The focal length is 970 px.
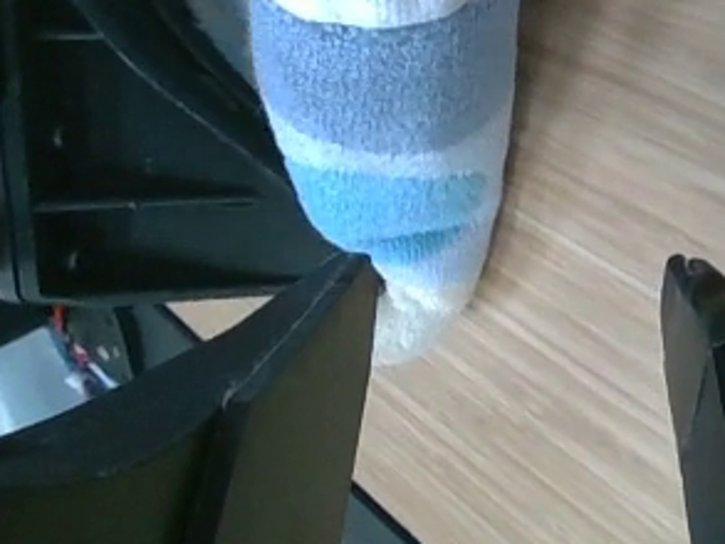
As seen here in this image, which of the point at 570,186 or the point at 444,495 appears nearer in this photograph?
the point at 570,186

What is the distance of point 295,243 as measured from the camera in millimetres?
236

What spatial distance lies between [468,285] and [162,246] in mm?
74

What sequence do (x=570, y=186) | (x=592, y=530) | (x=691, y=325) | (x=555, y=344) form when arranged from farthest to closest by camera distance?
(x=592, y=530) → (x=555, y=344) → (x=570, y=186) → (x=691, y=325)

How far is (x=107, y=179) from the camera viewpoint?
237 millimetres

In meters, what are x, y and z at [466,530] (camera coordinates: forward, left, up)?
(0.316, -0.034, -0.081)

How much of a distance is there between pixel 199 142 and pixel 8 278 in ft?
0.173

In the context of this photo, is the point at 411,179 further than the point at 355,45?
Yes

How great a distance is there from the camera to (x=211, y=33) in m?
0.250

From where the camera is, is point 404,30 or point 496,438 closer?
point 404,30

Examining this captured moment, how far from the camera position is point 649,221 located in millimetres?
185

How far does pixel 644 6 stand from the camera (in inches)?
6.35

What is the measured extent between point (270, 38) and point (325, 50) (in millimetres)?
12

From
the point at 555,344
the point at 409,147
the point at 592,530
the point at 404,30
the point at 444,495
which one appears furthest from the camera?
the point at 444,495

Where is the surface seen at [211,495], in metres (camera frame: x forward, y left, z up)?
(0.082, 0.011, -0.017)

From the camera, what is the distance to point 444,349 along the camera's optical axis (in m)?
0.275

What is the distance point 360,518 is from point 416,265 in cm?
19.3

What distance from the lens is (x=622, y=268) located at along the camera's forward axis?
19.8cm

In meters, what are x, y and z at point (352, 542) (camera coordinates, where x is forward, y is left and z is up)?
(0.396, 0.002, -0.104)

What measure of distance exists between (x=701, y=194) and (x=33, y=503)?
5.59 inches

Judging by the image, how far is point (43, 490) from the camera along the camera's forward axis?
0.189 feet

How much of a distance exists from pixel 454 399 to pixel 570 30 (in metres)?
0.133

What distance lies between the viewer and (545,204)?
20.9 centimetres
